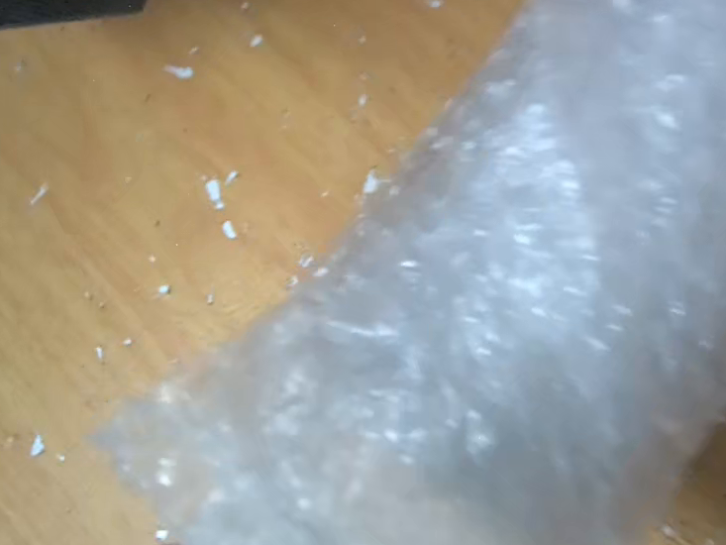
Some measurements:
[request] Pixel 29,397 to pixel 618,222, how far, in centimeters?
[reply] 21.9 centimeters
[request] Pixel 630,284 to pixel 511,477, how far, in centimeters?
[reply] 4.3 centimeters
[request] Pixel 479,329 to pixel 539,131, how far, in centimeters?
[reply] 4.1 centimeters
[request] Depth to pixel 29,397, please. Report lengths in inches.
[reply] 10.5 inches
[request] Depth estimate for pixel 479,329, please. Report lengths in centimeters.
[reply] 13.3 centimeters
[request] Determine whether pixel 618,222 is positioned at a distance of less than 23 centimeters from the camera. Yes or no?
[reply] Yes
